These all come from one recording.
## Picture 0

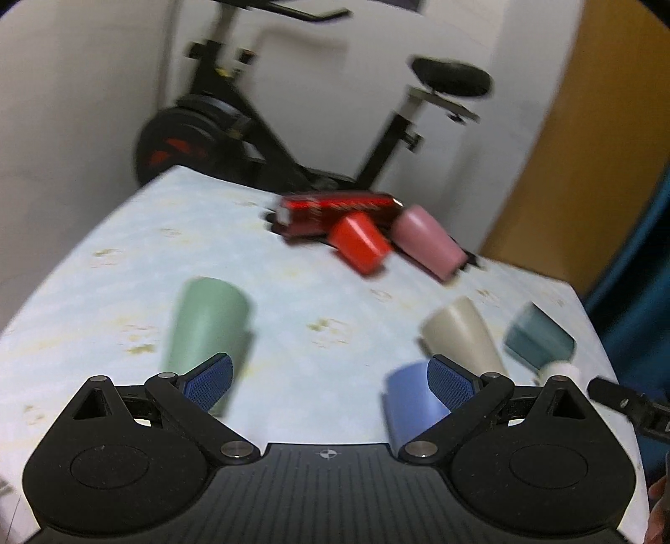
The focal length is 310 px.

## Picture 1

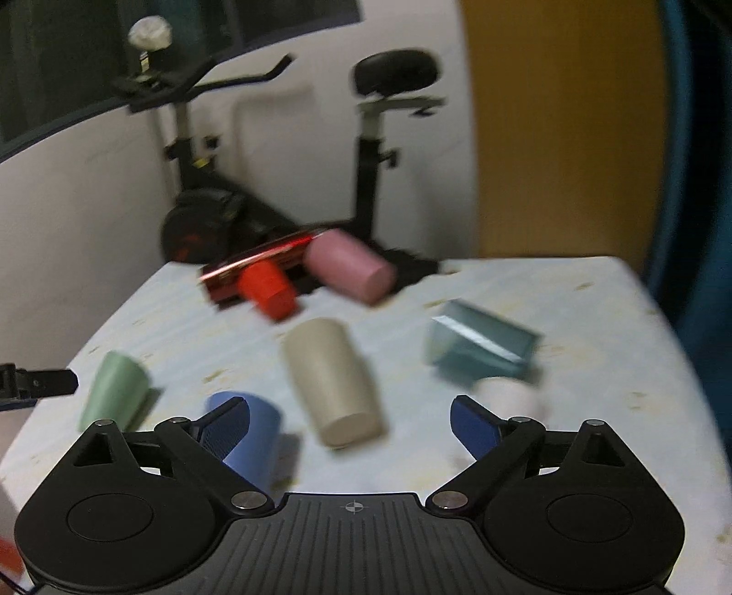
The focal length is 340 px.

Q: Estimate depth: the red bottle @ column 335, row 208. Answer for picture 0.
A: 42.4 centimetres
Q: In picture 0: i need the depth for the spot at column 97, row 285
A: 29.7 centimetres
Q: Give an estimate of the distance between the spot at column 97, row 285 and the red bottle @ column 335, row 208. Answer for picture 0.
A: 32.9 centimetres
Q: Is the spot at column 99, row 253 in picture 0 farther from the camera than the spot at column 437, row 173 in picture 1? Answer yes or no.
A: no
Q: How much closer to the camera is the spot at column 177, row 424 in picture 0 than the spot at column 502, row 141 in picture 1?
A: 31.9 centimetres
